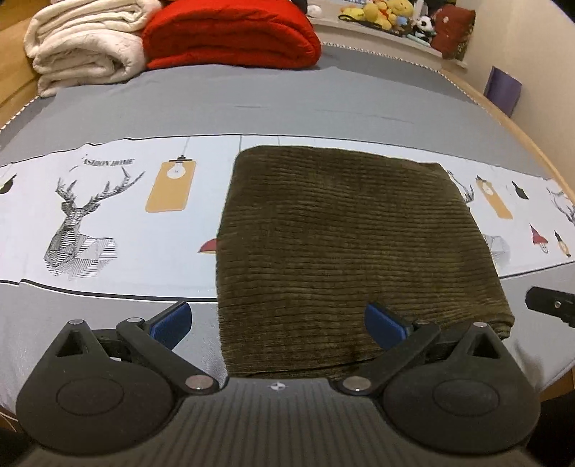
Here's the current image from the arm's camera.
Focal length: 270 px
The vector from the surface at <347, 221> to the folded pants at pixel <344, 244> has a length of 2.9 centimeters.
The vector from the surface at <417, 89> to the surface at <265, 31> has a length of 60.6 centimeters.
The vector from the surface at <501, 279> to the surface at <333, 144> has a length of 38.6 centimeters.
The vector from the surface at <152, 92> to the surface at <326, 120> has a length of 48.4 centimeters.
Of the surface at <333, 144> and the folded pants at pixel <344, 244>, the one farther from the camera is the surface at <333, 144>.
The surface at <326, 120> sits 54.4 centimeters from the camera.
Subtracting the depth of the surface at <501, 279> from that of the surface at <265, 31> gives 32.5 centimeters.
Out of the surface at <347, 221> and the surface at <417, 89>, closest to the camera is the surface at <347, 221>.
